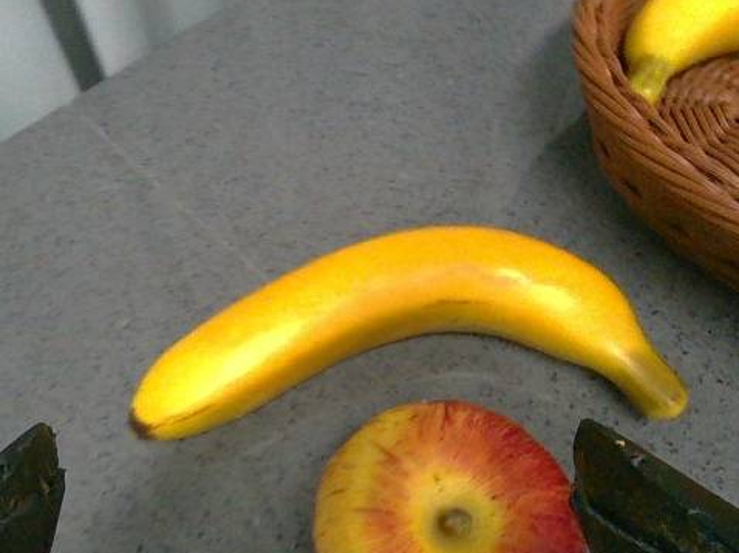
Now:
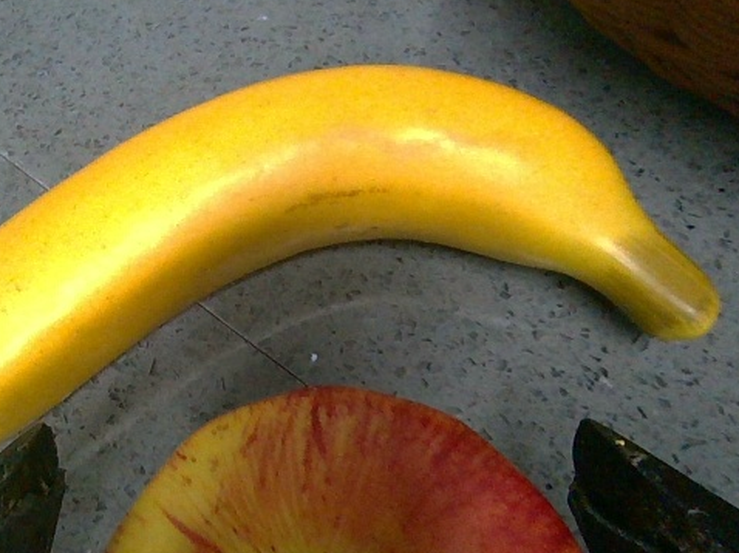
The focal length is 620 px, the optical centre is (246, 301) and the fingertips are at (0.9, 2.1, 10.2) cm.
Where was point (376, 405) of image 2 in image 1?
[477, 409]
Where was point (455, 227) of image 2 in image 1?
[525, 332]
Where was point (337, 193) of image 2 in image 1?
[455, 301]
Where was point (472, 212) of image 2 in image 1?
[537, 323]
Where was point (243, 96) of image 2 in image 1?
[404, 235]
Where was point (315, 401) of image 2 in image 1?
[445, 404]
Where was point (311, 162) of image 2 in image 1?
[442, 280]
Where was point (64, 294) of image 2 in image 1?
[292, 336]
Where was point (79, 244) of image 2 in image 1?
[304, 309]
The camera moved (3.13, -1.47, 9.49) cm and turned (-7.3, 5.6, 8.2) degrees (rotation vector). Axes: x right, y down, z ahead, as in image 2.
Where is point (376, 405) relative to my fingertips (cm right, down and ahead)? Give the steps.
In image 1: (477, 409)
Lens distortion: small
Corrected for the turn = (477, 409) rotated by (7.3, -5.6, -8.2) degrees = (415, 299)
Disparity in y = 299 - 405 = -106 px
Pixels from centre = 299 - 301 = -2 px
Depth = (focal length * move down - pixels from centre * move ahead) / disparity = (620 * (-1.47) - (-2) * 9.49) / (-106) = (-911.4 - (-18.98)) / (-106) = -892.42 / (-106) = 8.4 cm
Right of the camera = (x - centre x) * depth / focal length = (376 - 246) * 8.4 / 620 = 1.8 cm
Down from the camera = (y - centre y) * depth / focal length = (405 - 301) * 8.4 / 620 = 1.4 cm
From the fingertips = (right, down, depth) - fingertips = (1.8, 1.4, 8.4) - (0.9, 2.1, 10.2) = (0.9, -0.7, -1.8) cm
Between the fingers? maybe
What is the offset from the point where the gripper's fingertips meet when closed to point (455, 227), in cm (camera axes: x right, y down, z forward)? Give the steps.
In image 1: (525, 332)
Lens distortion: small
Corrected for the turn = (525, 332) rotated by (7.3, -5.6, -8.2) degrees = (452, 219)
Disparity in y = 219 - 227 = -8 px, too small to triangulate
Depth ≈ 13.9 cm
Right of the camera = (x - centre x) * depth / focal length = (455 - 246) * 13.9 / 620 = 4.7 cm
Down from the camera = (y - centre y) * depth / focal length = (227 - 301) * 13.9 / 620 = -1.7 cm
From the fingertips = (right, down, depth) - fingertips = (4.7, -1.7, 13.9) - (0.9, 2.1, 10.2) = (3.8, -3.8, 3.7) cm
Between the fingers? no
